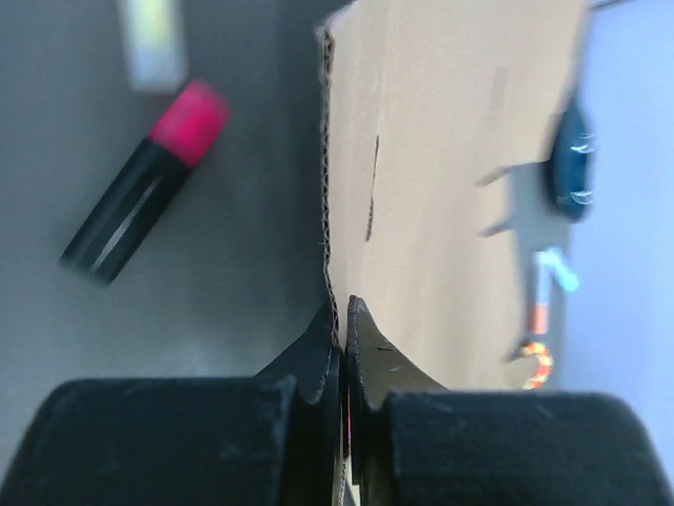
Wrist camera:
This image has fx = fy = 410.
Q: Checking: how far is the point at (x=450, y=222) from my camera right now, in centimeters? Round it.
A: 40
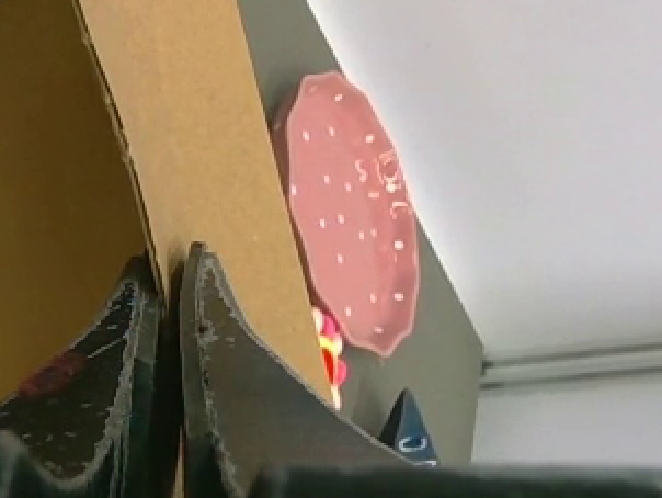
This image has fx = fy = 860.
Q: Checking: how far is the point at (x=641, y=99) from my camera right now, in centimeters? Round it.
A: 68
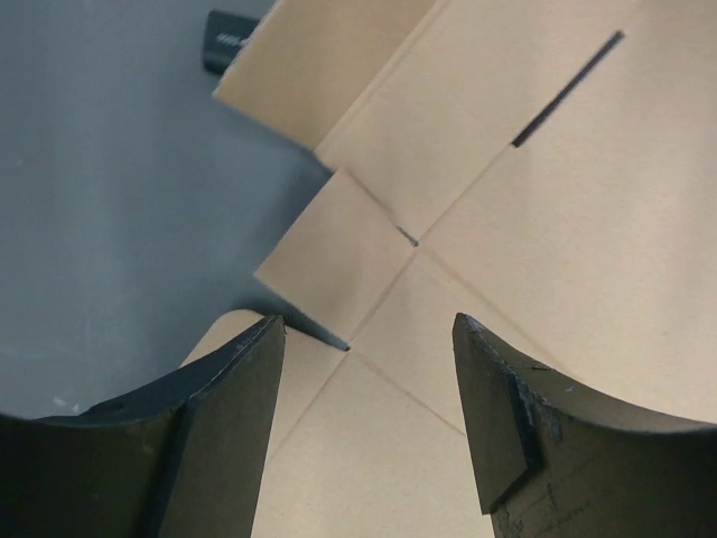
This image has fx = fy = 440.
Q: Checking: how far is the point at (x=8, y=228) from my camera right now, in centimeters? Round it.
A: 16
